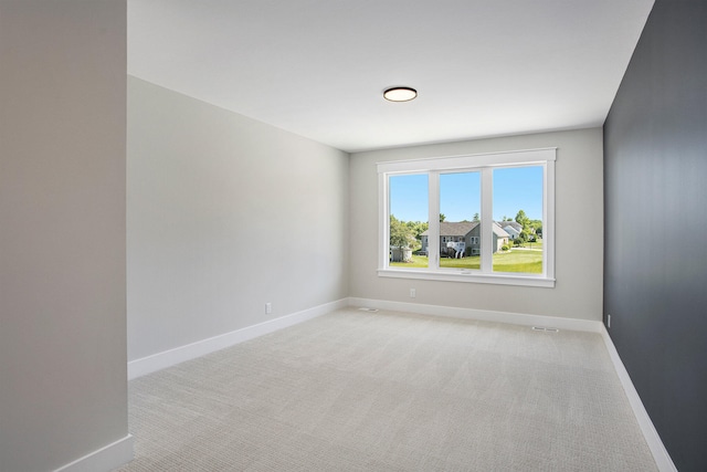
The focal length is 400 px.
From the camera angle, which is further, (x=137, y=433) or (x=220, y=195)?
(x=220, y=195)

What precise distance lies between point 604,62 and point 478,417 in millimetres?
2675

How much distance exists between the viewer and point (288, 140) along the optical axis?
197 inches

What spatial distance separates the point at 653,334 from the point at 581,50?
1888 millimetres

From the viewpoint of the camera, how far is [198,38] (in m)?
2.60

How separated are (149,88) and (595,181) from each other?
4.85m

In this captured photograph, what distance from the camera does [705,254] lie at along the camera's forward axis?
147 centimetres

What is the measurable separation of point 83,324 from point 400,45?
97.2 inches

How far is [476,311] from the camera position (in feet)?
17.7

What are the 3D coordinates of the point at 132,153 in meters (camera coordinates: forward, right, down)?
(3.25, -1.81, -0.68)

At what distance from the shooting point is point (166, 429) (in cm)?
242

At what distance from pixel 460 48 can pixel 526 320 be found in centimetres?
366

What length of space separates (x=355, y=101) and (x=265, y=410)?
277cm

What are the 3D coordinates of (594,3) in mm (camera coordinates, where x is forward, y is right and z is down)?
(2168, 1315, -1263)

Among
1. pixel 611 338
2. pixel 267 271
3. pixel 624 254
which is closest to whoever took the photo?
pixel 624 254

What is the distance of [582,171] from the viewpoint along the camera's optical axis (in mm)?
4801

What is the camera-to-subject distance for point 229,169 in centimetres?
414

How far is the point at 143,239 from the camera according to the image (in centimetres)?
333

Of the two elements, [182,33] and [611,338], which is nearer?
[182,33]

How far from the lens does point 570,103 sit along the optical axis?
3.84 m

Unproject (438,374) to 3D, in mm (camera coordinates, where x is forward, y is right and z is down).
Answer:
(3346, 710, 1161)

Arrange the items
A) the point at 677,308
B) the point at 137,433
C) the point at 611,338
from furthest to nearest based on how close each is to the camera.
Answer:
the point at 611,338 → the point at 137,433 → the point at 677,308

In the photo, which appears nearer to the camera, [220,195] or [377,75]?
[377,75]
